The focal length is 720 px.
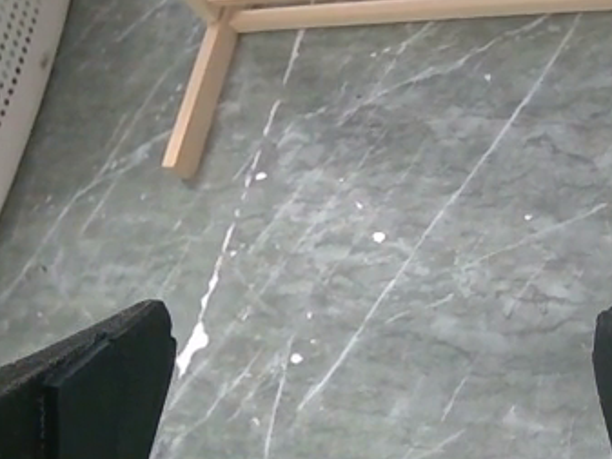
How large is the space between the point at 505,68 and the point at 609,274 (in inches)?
6.38

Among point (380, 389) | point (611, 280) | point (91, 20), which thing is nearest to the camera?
point (611, 280)

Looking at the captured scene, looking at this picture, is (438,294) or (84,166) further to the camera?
(84,166)

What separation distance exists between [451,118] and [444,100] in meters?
0.016

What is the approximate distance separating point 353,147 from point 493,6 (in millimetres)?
137

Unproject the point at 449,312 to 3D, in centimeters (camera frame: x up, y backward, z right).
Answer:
(-5.1, -42.6, 8.7)

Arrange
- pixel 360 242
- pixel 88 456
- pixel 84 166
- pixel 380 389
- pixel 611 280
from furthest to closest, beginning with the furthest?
pixel 84 166 > pixel 360 242 > pixel 380 389 > pixel 611 280 > pixel 88 456

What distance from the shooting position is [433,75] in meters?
0.495

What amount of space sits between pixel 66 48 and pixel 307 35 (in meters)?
0.259

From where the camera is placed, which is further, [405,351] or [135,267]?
[135,267]

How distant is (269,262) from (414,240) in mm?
107

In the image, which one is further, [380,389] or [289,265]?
[289,265]

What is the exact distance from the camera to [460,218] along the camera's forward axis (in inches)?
17.53

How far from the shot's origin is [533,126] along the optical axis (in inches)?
17.47

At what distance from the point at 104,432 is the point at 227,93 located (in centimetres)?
47.9

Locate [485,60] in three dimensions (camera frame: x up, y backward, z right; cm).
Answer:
(11.6, -47.8, 12.3)

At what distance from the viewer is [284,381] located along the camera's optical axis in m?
0.464

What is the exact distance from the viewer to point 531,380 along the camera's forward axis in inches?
15.32

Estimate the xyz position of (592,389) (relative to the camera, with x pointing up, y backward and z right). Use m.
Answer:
(-0.087, -0.371, 0.156)

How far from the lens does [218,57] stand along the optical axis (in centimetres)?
57.9

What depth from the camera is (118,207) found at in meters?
0.589

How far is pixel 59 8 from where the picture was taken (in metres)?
0.695

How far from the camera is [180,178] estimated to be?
569 mm
